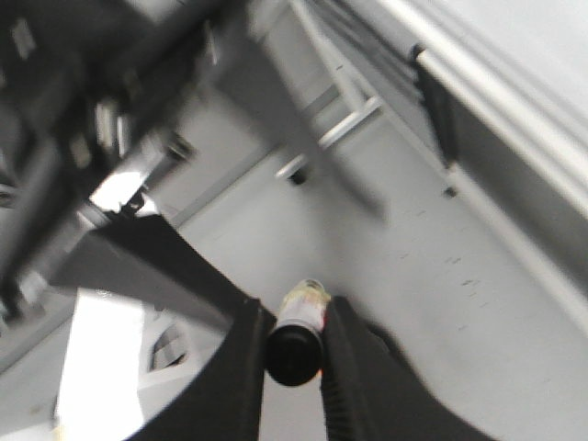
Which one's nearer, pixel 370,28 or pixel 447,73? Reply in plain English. The closer one is pixel 447,73.
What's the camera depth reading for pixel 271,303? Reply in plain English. Depth: 123.5cm.
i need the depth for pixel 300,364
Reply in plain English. 9.4cm or so.
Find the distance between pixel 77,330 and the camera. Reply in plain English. The camera is 49.9cm from pixel 77,330.
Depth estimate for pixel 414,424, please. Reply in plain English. The depth is 6.3cm.
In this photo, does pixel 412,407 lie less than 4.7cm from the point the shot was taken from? no
